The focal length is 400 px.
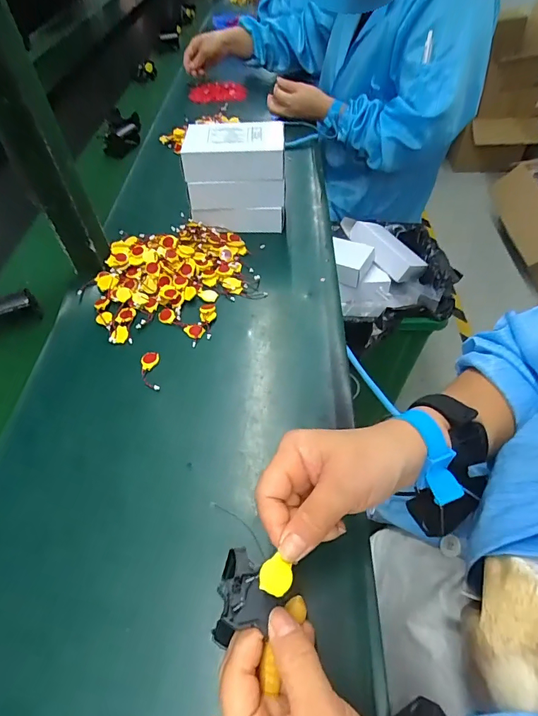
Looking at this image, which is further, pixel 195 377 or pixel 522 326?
pixel 195 377

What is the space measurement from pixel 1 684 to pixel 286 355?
0.364 meters

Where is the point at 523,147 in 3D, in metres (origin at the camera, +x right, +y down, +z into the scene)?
(1.250, -1.033, 2.029)

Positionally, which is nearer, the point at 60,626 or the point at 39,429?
the point at 60,626

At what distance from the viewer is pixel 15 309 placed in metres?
0.495

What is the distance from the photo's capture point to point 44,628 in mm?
294

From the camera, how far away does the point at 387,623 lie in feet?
1.232

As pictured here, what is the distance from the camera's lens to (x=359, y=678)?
0.274 meters

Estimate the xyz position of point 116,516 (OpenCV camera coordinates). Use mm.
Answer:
(-136, 140, 352)

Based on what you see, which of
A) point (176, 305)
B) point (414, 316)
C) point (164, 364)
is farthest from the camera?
point (414, 316)

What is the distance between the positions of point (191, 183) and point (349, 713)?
0.576 metres

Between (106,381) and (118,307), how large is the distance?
0.384ft

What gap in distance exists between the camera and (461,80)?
0.746 m

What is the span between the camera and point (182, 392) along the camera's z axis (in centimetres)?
43.2

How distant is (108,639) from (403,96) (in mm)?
956

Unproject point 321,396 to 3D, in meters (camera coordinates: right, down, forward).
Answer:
(0.055, 0.041, 0.427)

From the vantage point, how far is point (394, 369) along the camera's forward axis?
32.11 inches

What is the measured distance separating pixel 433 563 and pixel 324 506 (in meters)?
0.174

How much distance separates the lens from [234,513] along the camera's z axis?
36.0 centimetres

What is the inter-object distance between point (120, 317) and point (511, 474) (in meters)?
0.439

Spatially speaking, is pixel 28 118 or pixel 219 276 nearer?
pixel 28 118

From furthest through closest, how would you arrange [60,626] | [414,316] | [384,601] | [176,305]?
[414,316], [176,305], [384,601], [60,626]

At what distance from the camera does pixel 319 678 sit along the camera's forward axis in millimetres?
213
